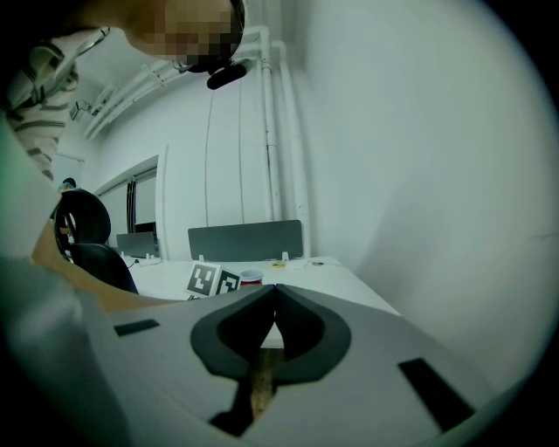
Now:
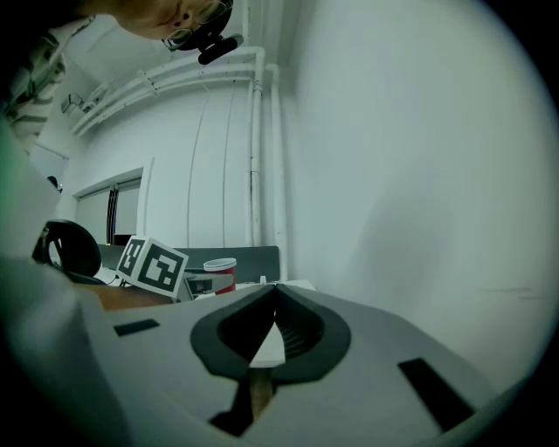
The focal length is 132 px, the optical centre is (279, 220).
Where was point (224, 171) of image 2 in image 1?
[240, 148]
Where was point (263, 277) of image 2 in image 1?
[285, 253]
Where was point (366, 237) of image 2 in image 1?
[399, 198]
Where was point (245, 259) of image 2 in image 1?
[266, 235]
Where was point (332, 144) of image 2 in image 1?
[351, 107]
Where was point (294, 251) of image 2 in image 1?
[317, 227]
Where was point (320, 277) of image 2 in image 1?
[345, 253]
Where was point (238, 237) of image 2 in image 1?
[258, 212]
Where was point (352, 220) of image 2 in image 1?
[382, 182]
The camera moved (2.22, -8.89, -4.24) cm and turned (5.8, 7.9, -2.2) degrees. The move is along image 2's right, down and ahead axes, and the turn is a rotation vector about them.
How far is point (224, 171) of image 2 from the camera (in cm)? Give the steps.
Same point in image 1: (240, 148)
Lens distortion: too large to triangulate
Depth by eye ≈ 99.7 cm
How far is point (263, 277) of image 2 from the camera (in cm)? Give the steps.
Same point in image 1: (285, 253)
Lens distortion: small
Without the rotation = (285, 253) rotated by (-5.8, -7.9, 2.2) degrees = (265, 268)
Disparity in y = 268 − 277 = -9 px, too small to triangulate
Depth by eye ≈ 82.4 cm
